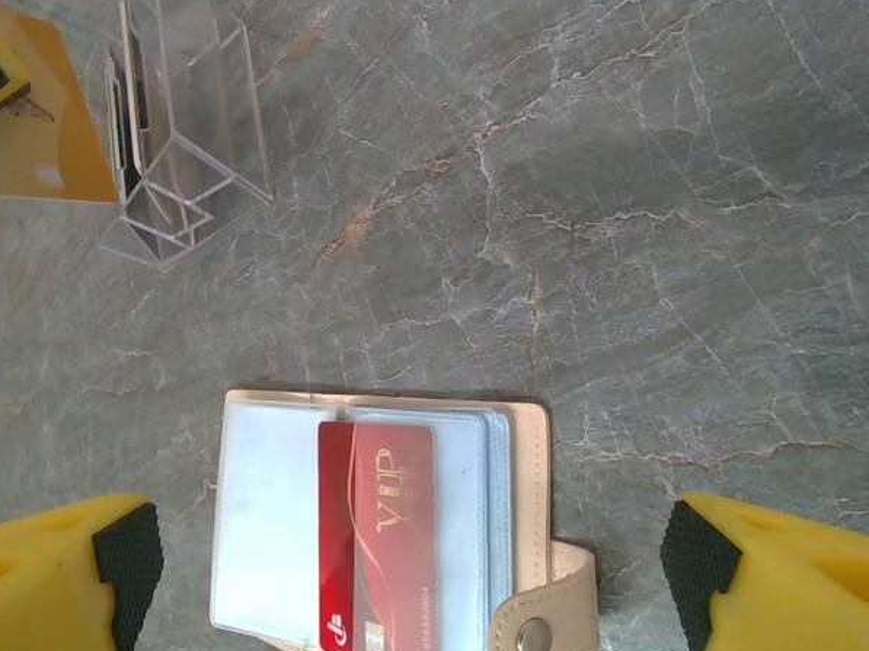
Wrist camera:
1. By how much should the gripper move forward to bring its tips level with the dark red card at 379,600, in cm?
About 6.6 centimeters
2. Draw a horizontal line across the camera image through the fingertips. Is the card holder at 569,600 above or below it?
Below
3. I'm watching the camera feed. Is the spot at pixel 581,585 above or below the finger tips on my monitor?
Below
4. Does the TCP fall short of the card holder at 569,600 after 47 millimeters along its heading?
No
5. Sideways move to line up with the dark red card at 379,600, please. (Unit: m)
0.011 meters to the left
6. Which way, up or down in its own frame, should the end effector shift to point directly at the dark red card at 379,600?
Down
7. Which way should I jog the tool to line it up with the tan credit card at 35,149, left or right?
Left
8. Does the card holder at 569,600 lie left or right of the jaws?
Right
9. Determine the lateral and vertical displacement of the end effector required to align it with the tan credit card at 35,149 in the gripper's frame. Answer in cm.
14.3 centimeters to the left, then 3.2 centimeters up
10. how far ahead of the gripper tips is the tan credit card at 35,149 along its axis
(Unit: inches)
About 5.9 inches
